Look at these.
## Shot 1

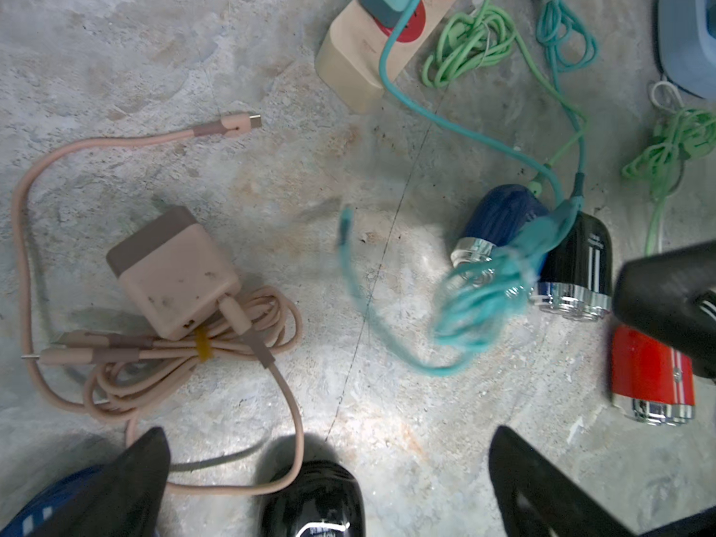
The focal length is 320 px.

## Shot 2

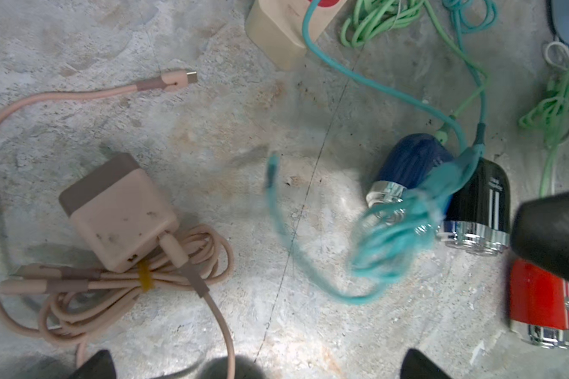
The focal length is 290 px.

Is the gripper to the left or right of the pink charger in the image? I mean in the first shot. Right
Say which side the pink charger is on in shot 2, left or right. Left
